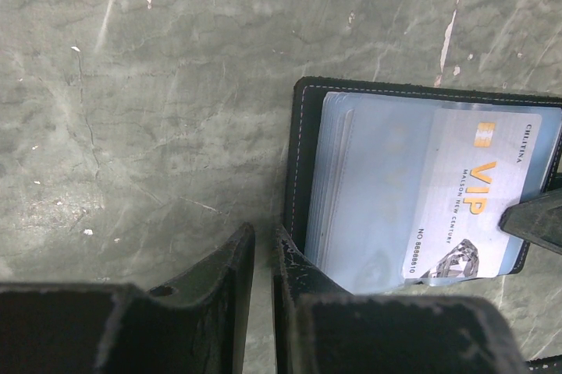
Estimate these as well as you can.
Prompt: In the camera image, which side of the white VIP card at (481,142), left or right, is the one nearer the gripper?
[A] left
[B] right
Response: [A]

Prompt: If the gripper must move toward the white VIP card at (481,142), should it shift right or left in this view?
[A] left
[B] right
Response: [B]

